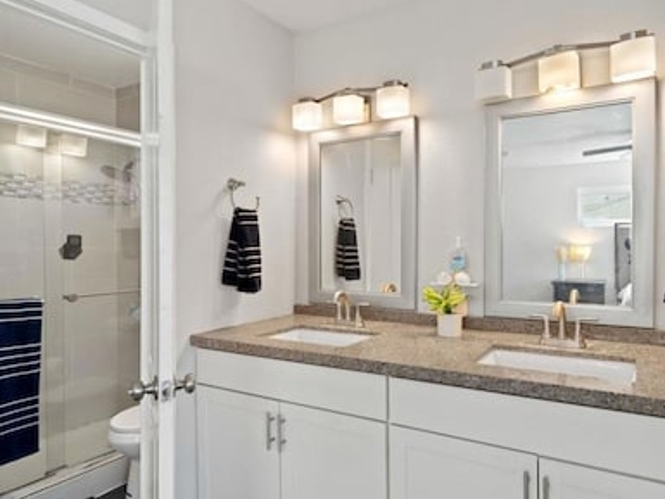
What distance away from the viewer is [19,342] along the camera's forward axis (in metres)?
2.23

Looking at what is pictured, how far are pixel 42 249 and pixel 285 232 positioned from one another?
1395 millimetres

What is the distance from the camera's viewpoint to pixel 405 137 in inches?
86.1

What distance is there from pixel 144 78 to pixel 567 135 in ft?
5.20

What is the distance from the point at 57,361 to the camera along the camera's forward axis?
9.21 feet

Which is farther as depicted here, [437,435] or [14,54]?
[14,54]

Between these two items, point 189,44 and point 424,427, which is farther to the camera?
point 189,44

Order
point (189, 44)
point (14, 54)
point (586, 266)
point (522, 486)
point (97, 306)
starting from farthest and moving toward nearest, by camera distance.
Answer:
point (97, 306) → point (14, 54) → point (189, 44) → point (586, 266) → point (522, 486)

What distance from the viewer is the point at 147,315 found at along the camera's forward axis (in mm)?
1628

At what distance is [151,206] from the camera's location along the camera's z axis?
147 centimetres

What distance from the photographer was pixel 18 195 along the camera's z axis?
8.93 ft

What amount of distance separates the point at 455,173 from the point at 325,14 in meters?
1.05

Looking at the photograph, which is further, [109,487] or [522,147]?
[109,487]

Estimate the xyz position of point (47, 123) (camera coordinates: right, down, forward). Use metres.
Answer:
(-1.41, -0.63, 2.52)

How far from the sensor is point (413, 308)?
2165 mm

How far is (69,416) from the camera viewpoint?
2.79 m

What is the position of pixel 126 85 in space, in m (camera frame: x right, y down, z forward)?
(-1.20, -0.98, 2.93)

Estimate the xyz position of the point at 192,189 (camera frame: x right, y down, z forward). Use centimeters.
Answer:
(-58, -26, 207)

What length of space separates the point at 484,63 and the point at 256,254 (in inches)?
52.8

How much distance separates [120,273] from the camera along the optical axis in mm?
3053

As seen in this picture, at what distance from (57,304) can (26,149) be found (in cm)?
87

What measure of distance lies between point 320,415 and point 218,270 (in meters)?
0.88

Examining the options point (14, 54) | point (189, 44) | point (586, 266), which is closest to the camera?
point (586, 266)
